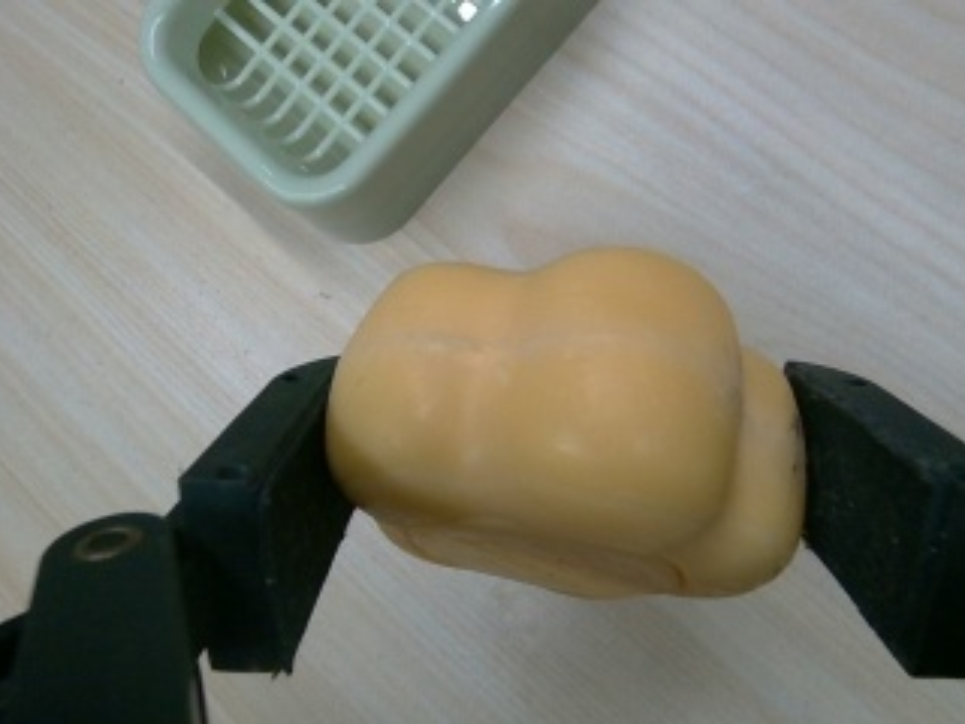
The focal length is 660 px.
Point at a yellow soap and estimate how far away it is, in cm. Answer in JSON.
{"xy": [565, 441], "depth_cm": 6.8}
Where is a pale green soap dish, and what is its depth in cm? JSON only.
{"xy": [348, 92], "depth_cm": 18.6}
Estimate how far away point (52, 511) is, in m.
0.210
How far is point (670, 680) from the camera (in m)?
0.170
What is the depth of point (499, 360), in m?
0.076
